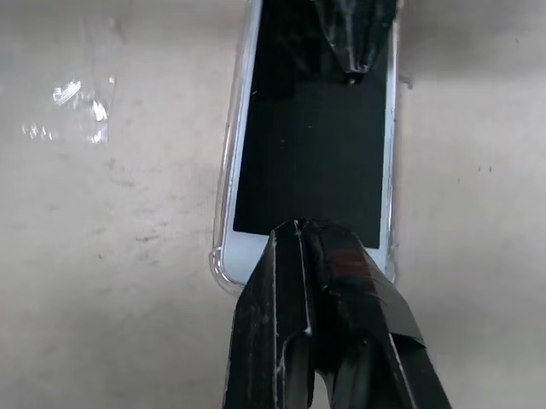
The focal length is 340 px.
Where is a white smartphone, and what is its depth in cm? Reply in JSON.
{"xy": [308, 148], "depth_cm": 11.3}
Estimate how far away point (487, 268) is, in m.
0.112
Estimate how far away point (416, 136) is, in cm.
11.8
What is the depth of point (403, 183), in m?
0.115
